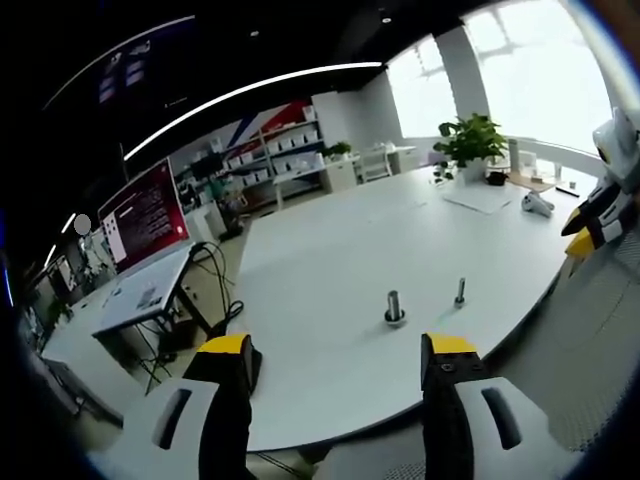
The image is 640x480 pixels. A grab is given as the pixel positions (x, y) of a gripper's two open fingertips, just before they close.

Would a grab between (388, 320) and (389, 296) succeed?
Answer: Yes

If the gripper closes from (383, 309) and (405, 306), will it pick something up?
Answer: Yes

